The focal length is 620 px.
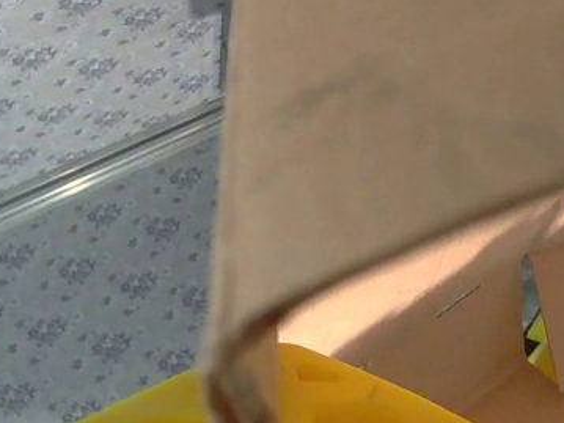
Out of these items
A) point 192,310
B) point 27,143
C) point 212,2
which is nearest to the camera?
point 212,2

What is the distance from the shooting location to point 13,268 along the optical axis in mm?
831

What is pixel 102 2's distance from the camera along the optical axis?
630 mm

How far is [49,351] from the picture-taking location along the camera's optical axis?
796 millimetres

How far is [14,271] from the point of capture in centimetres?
83.0

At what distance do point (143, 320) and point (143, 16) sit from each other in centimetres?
39.4

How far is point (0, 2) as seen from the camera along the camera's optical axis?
0.561 meters

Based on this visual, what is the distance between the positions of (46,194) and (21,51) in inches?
11.04

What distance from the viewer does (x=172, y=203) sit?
0.893 metres

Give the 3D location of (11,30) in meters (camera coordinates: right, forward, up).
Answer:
(-0.275, 0.597, 0.184)

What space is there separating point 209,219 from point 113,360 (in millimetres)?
230

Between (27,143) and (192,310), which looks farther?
(192,310)

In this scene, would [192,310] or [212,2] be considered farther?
[192,310]

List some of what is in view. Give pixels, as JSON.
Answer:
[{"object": "broad panel", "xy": [473, 7]}]

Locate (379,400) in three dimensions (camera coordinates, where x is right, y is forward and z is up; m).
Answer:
(0.012, 0.077, -0.023)

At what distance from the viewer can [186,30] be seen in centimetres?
74.7

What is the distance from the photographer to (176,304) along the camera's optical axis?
837 millimetres

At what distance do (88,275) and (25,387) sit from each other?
157mm
